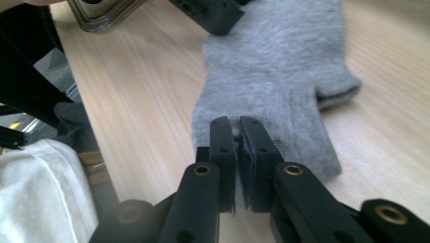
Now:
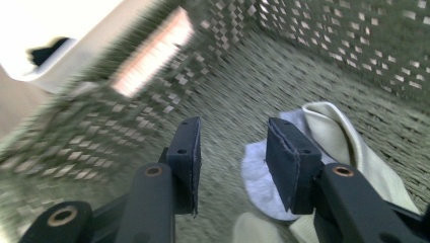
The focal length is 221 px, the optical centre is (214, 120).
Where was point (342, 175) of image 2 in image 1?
on the gripper
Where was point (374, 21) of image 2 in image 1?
out of view
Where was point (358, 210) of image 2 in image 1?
on the gripper
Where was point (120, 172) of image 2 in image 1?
out of view
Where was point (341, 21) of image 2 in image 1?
out of view
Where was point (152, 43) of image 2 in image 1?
out of view
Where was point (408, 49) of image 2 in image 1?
out of view
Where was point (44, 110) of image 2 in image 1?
out of view
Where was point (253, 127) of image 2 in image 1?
out of view
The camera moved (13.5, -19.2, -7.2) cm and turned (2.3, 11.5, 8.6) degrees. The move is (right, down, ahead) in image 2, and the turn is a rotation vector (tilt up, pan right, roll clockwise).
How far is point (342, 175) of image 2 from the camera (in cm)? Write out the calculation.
In image 1: it moves with the camera, so can't triangulate
Estimated depth: about 6.6 cm
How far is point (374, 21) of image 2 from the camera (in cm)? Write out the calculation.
In image 1: out of view, so can't triangulate
Estimated depth: about 16.8 cm
